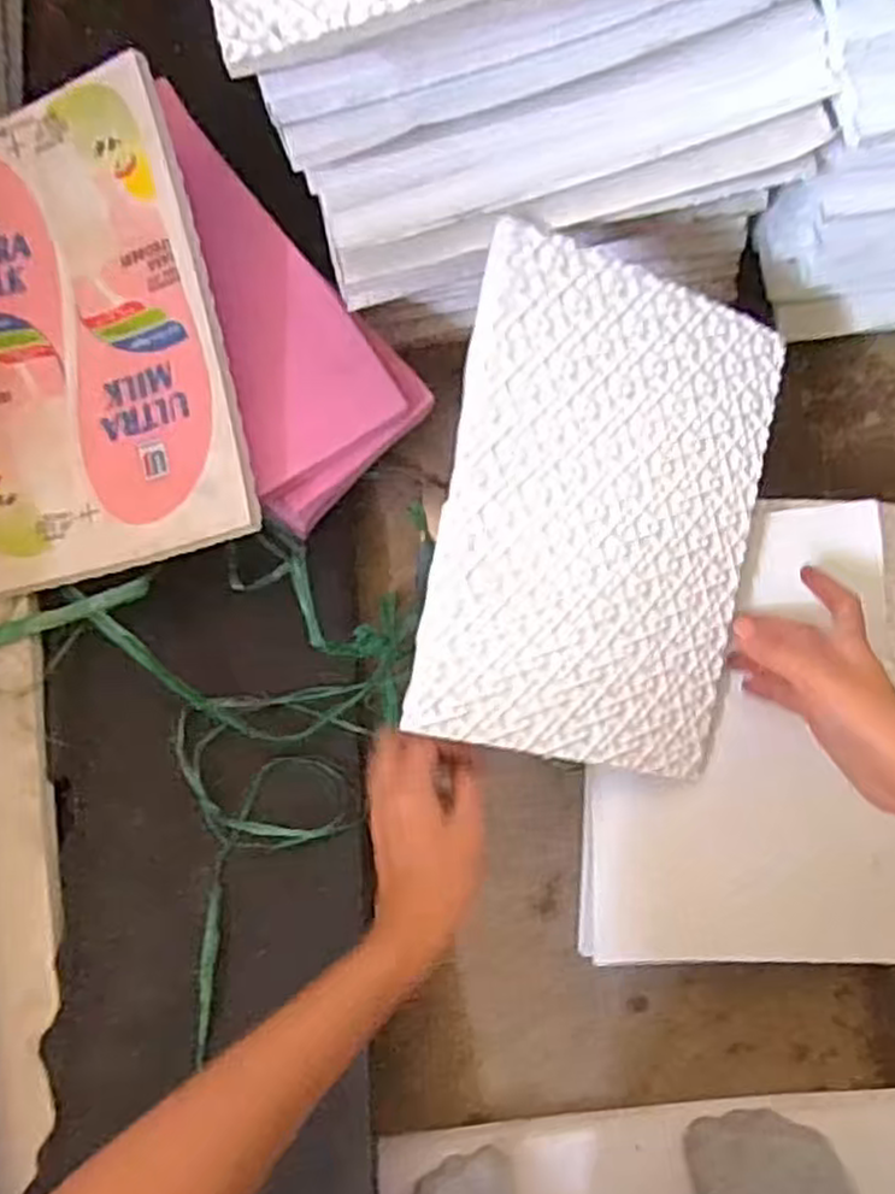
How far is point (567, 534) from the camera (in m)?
0.476
